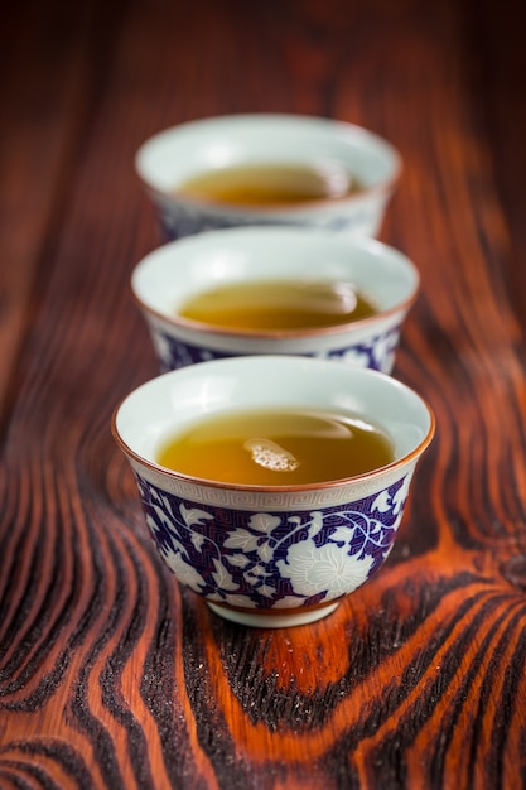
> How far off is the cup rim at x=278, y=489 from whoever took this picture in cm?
44.7 cm.
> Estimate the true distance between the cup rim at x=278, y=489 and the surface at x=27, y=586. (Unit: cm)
Around 9.3 cm, point to point.
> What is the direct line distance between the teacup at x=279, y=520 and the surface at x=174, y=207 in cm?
I get 20.8 cm.
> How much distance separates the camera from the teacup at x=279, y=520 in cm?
It's roughly 45.4 cm from the lens.
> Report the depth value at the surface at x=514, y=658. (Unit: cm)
About 47.5 cm.
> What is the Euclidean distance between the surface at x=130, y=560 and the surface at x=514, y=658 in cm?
About 10.7 cm.
